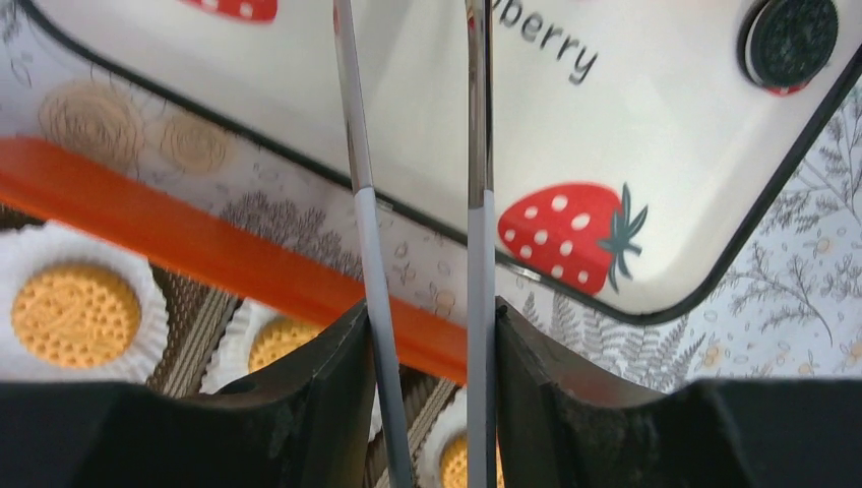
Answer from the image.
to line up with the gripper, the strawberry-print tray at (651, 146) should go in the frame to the left.
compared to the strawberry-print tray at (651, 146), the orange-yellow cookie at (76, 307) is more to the left in this shot.
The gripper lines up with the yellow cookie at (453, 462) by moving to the right.
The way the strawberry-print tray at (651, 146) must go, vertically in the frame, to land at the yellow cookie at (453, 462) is down.
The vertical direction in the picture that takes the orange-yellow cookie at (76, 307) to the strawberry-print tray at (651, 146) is up.
